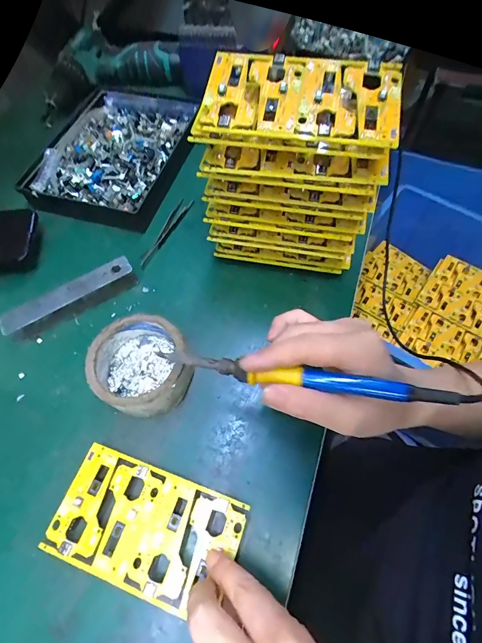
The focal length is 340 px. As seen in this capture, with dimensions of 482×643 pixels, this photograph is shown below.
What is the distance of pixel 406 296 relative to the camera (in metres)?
0.750

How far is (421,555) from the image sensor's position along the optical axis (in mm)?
288

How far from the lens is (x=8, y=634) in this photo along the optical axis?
243 mm

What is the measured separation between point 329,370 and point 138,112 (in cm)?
48.2

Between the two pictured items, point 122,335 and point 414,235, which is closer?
point 122,335

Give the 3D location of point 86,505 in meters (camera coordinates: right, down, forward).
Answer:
(-0.120, 0.143, 0.263)

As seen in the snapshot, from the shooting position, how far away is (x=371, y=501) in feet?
1.018

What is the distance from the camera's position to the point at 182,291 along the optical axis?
0.369 meters

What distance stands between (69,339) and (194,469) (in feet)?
0.612

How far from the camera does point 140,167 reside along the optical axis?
433mm

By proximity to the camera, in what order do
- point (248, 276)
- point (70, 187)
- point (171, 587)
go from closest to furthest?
point (171, 587), point (248, 276), point (70, 187)

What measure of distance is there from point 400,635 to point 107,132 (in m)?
0.631

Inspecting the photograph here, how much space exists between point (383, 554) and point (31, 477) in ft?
1.032

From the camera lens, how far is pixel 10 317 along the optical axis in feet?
1.097

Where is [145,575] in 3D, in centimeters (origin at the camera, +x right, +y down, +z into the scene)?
(-6.8, 18.1, 24.1)

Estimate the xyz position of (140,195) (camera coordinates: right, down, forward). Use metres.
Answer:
(-0.125, -0.157, 0.421)

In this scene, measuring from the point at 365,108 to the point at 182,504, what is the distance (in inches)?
12.89

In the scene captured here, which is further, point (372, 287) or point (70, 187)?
point (372, 287)

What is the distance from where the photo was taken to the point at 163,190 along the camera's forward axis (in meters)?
0.438

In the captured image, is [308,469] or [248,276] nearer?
[308,469]

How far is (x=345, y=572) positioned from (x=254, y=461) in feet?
0.422

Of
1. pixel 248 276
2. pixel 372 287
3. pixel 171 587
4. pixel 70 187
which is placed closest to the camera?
pixel 171 587

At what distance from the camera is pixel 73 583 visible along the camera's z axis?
10.11 inches
